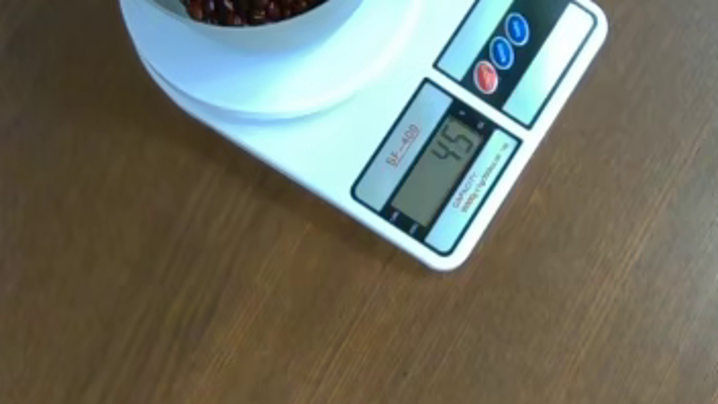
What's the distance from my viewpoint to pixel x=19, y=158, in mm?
Pixel x=19, y=158 sits 359 millimetres from the camera.

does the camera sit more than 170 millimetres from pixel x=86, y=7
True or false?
True

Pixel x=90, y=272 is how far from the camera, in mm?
The image puts pixel x=90, y=272 at a depth of 340 millimetres.

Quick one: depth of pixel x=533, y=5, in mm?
Relative to the camera, pixel x=533, y=5 sits at a depth of 326 millimetres.

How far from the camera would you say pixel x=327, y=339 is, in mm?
Judging by eye, pixel x=327, y=339 is 319 millimetres from the camera.

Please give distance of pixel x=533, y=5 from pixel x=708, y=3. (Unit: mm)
The straight-line distance between pixel x=533, y=5 and pixel x=708, y=3 is 97 millimetres.

